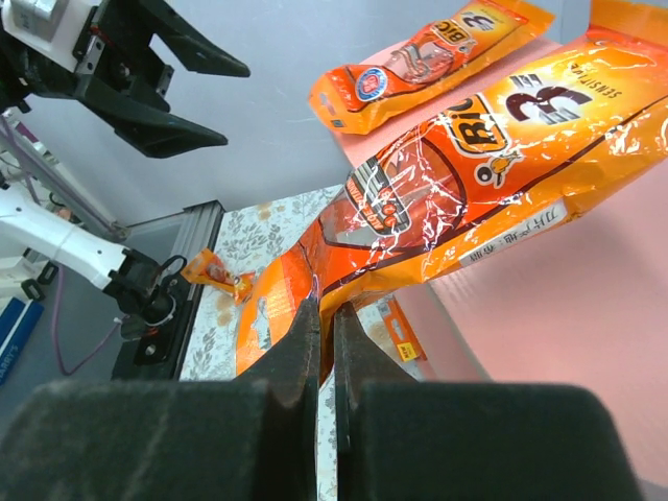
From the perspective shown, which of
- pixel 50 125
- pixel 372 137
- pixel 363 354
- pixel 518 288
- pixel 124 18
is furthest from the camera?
pixel 50 125

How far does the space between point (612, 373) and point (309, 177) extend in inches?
31.78

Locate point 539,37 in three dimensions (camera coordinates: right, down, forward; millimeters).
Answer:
(152, -162, 302)

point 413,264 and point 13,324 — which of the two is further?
point 13,324

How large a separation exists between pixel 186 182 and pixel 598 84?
913mm

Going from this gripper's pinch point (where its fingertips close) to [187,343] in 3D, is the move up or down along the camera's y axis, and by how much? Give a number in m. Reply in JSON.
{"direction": "down", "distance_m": 0.135}

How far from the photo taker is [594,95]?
119 millimetres

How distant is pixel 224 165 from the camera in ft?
2.917

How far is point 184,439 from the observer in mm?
31

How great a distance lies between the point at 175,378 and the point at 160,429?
2.324 ft

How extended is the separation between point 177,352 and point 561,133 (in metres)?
0.703

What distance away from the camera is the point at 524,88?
0.419ft

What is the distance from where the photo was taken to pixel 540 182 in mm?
115

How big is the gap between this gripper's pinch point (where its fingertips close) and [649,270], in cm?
13.3

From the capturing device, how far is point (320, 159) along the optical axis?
87.3 cm

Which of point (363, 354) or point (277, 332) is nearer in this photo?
point (363, 354)

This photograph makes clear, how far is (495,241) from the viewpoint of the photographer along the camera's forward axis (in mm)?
116

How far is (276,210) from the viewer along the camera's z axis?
0.885 metres

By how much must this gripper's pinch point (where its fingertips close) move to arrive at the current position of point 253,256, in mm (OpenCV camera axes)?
(-159, -17, 660)

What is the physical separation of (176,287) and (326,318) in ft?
2.430

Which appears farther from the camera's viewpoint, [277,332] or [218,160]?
[218,160]

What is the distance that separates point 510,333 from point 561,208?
0.072 m

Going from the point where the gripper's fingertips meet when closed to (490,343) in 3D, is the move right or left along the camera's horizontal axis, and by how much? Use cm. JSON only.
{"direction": "right", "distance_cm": 6.6}

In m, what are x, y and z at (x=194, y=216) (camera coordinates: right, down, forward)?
(-0.329, -0.091, 0.964)

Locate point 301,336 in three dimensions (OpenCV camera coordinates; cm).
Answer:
(-0.8, 2.1, 10.4)

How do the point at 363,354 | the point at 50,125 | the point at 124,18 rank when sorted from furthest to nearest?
1. the point at 50,125
2. the point at 124,18
3. the point at 363,354

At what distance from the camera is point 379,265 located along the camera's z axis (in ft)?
0.396
